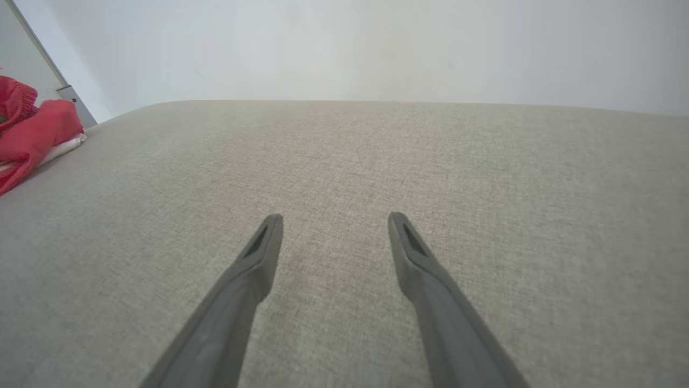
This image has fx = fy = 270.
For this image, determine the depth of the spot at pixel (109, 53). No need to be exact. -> 739 mm
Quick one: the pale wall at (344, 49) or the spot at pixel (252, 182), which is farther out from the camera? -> The pale wall at (344, 49)
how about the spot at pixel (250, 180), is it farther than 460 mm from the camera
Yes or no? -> No
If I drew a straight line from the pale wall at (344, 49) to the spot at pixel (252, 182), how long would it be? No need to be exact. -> 400 mm
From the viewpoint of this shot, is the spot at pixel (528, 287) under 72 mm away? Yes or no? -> No
